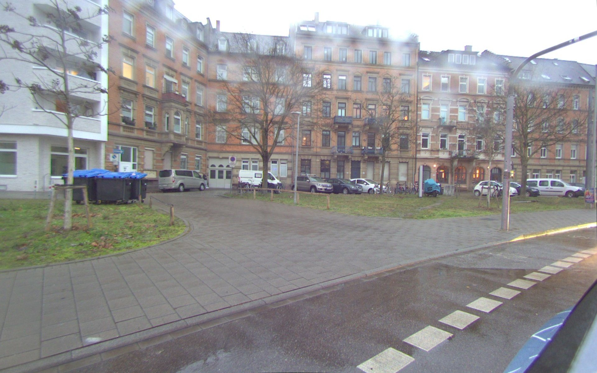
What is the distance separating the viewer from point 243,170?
33417 millimetres

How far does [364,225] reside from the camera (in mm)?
9456

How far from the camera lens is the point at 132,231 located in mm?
7614

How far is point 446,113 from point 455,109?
1383mm

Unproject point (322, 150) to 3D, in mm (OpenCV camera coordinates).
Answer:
(3464, -3840, 38361)

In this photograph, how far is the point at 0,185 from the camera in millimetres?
21246

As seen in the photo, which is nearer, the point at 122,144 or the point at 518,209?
the point at 518,209

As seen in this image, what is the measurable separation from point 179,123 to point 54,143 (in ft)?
35.6

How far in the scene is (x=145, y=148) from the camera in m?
28.5

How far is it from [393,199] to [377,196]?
1.55m

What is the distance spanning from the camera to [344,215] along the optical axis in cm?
1141

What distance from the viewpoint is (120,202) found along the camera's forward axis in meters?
15.0

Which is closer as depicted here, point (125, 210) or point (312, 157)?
point (125, 210)

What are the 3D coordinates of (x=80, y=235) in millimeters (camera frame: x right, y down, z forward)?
(-4642, 1099, 6677)

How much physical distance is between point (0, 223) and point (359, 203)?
14030 mm

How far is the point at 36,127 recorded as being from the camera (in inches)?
822

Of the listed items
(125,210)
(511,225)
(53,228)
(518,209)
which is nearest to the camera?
(53,228)

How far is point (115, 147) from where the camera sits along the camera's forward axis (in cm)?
2533

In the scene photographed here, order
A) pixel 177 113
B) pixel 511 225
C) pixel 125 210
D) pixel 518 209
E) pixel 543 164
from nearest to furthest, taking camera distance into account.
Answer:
pixel 511 225 → pixel 125 210 → pixel 518 209 → pixel 177 113 → pixel 543 164

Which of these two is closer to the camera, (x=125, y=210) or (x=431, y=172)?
(x=125, y=210)

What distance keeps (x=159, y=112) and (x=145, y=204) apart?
58.3 feet

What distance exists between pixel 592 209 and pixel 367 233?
17.3m

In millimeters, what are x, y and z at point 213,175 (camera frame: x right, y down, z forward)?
(-9853, -887, 37309)
